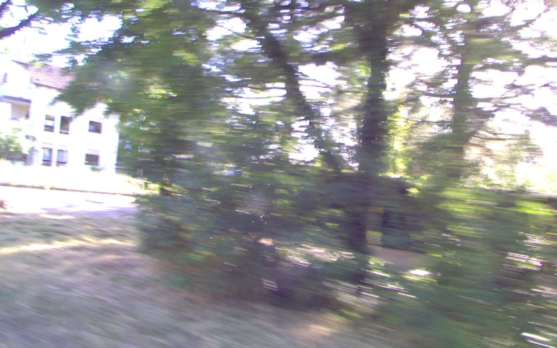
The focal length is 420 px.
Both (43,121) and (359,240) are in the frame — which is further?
(43,121)

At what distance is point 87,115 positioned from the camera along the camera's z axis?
21.0 ft

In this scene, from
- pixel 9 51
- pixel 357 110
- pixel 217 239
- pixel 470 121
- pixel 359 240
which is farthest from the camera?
pixel 9 51

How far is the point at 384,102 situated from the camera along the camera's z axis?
3836mm

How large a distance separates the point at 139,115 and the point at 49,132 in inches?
1409

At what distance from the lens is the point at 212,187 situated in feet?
13.1

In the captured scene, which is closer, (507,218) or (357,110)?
(507,218)

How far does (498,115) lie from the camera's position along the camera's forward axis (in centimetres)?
375

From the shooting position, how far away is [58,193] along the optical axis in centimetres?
2070

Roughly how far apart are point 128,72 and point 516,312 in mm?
6327

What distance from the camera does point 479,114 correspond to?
10.1 ft

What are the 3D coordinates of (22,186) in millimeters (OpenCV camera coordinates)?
(-12207, 632, 21210)

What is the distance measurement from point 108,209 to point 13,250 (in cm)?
920

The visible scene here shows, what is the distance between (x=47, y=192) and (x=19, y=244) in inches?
609

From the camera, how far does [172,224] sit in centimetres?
472

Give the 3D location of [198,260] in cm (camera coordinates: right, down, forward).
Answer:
(-86, 90, 460)

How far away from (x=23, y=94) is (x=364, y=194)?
3787 centimetres

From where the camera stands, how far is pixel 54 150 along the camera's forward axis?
3706 centimetres

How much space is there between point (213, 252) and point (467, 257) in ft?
7.42

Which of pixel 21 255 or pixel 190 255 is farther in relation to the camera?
pixel 21 255

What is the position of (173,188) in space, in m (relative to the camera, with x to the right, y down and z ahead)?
(-1.16, 0.17, 4.80)

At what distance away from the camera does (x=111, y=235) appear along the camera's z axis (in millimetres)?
8462

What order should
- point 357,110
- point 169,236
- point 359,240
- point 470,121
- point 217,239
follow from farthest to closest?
point 357,110, point 359,240, point 169,236, point 217,239, point 470,121
